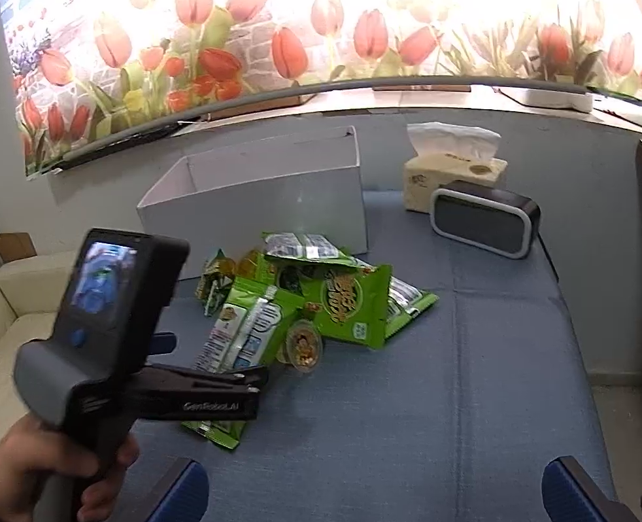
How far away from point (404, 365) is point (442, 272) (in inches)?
6.02

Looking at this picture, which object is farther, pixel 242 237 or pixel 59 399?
pixel 242 237

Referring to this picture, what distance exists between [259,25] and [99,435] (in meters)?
0.690

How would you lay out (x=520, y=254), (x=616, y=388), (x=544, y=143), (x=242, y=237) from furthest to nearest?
1. (x=616, y=388)
2. (x=544, y=143)
3. (x=242, y=237)
4. (x=520, y=254)

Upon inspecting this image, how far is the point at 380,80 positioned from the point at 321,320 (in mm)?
485

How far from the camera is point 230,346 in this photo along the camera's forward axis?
1.142 ft

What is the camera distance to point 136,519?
0.232ft

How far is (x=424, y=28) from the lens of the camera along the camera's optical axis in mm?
601

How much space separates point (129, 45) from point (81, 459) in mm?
792

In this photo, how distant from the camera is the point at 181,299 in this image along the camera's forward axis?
1.651 ft

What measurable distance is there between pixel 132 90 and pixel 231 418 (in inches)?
29.65

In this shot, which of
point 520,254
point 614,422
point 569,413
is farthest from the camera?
point 614,422

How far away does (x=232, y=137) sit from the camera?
79.6 cm

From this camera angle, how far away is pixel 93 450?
0.560 feet

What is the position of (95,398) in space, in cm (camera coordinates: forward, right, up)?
(17.2, -11.6, -6.2)

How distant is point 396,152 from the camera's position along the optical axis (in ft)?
2.416

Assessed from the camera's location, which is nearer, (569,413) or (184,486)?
(184,486)

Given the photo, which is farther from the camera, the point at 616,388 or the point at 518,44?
the point at 616,388

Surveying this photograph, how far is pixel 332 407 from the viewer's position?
0.323 m

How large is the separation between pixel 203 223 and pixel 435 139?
1.089 ft

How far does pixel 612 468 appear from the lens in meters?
0.713

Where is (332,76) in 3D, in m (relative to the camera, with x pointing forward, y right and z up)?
(0.677, 0.011, 0.337)

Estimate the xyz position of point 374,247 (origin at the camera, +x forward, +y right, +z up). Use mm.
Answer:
(528, 70, 18)
